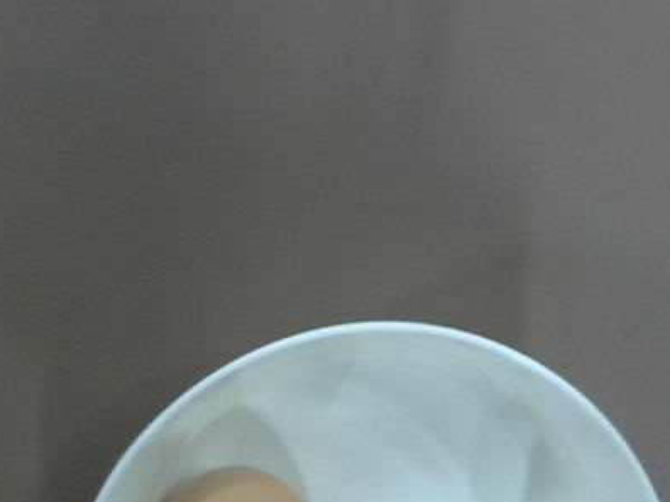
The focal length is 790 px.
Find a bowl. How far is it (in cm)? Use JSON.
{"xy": [444, 455], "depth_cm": 19.9}
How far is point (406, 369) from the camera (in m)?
0.196
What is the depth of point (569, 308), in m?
0.204
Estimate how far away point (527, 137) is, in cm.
20.4
